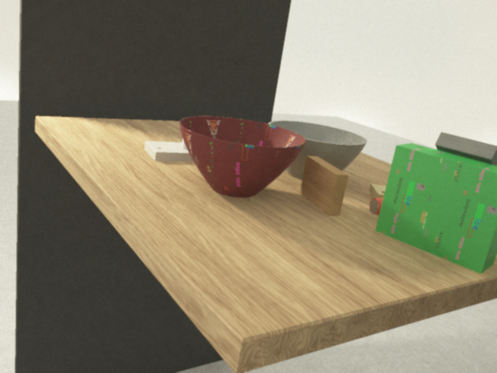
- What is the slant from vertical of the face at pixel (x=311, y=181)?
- Roughly 0 degrees
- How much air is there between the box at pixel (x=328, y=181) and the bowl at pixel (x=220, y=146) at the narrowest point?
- Roughly 2.1 cm
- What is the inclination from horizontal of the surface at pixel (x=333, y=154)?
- Roughly 65 degrees
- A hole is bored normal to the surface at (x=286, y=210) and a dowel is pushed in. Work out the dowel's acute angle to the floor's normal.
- Roughly 0 degrees
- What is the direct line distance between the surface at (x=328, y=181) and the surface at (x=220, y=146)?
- Roughly 14.6 cm
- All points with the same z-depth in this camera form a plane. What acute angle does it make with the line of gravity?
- Roughly 17 degrees
